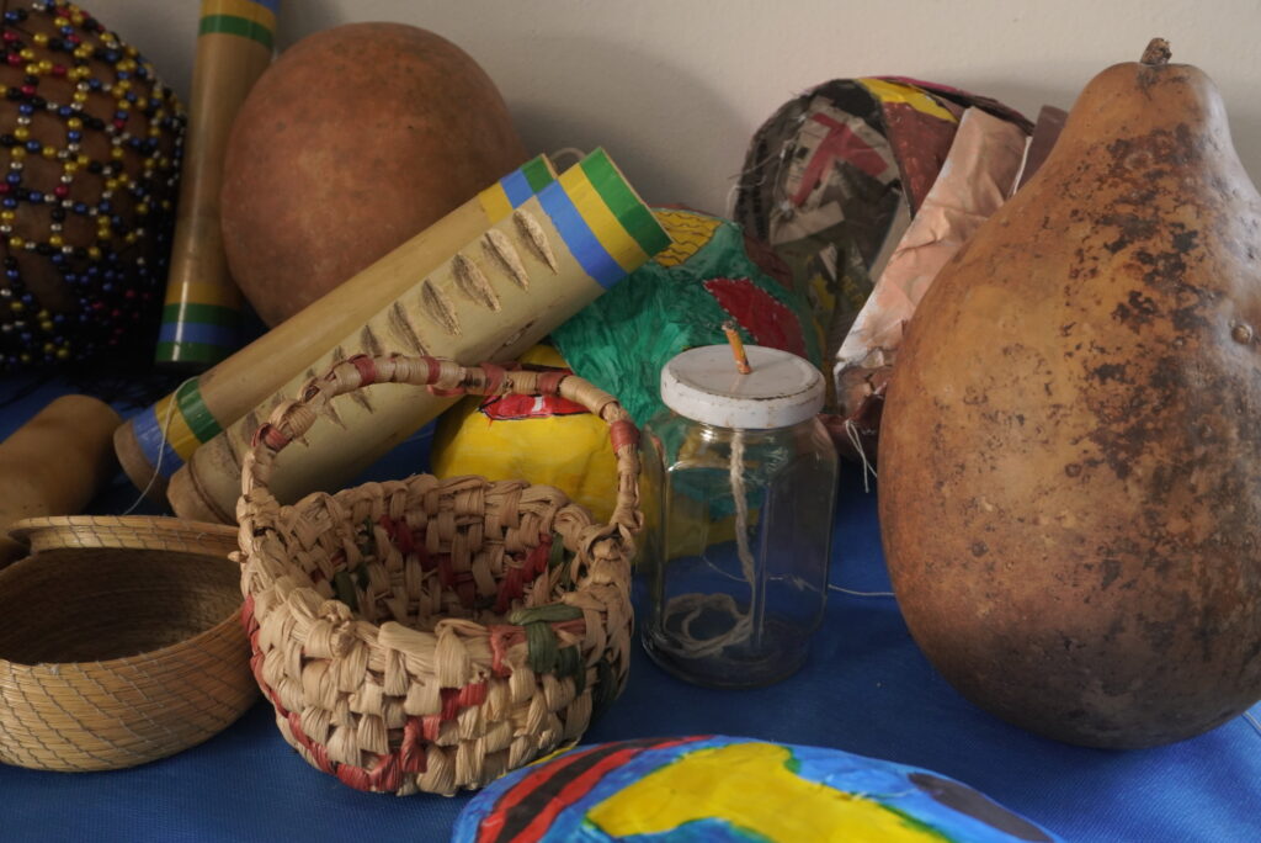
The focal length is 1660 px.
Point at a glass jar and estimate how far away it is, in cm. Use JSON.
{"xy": [737, 518], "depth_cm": 67.1}
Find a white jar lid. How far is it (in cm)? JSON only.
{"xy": [740, 392], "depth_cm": 62.0}
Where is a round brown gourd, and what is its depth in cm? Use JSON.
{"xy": [355, 157], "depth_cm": 79.8}
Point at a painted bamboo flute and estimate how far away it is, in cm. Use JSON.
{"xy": [443, 324], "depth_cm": 72.3}
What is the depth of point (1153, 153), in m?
0.580
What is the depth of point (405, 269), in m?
0.765
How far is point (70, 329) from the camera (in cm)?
85.7
